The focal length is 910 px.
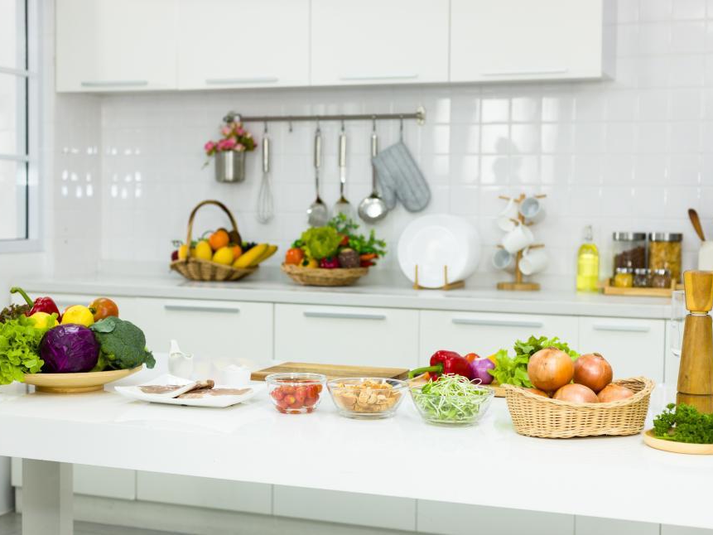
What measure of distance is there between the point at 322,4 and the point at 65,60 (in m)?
1.27

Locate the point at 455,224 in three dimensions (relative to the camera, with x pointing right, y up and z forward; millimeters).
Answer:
(429, 189, 3982)

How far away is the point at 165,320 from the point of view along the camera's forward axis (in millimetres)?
3807

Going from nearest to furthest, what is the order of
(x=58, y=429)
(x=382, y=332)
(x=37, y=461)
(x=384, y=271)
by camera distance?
(x=58, y=429) < (x=37, y=461) < (x=382, y=332) < (x=384, y=271)

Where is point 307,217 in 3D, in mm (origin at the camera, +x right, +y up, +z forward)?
(-232, 238, 4342)

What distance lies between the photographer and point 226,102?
4445mm

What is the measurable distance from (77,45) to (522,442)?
338cm

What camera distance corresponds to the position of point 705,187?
381 cm

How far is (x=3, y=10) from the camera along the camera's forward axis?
4.03m

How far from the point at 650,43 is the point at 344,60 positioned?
50.7 inches

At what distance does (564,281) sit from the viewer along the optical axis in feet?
13.1

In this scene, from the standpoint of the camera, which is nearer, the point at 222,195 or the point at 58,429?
the point at 58,429

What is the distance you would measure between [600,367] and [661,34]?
2622 millimetres

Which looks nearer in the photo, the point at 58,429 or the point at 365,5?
the point at 58,429

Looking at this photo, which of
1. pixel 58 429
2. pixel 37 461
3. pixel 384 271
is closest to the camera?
pixel 58 429

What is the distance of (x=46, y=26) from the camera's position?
4.24m

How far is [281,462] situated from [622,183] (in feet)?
9.17

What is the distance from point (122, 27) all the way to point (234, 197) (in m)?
0.94

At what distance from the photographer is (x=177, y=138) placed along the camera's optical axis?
178 inches

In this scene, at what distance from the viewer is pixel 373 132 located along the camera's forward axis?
13.9ft

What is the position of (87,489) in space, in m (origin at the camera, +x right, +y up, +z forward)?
(-1.11, -0.92, 3.77)

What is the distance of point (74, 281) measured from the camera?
395 cm
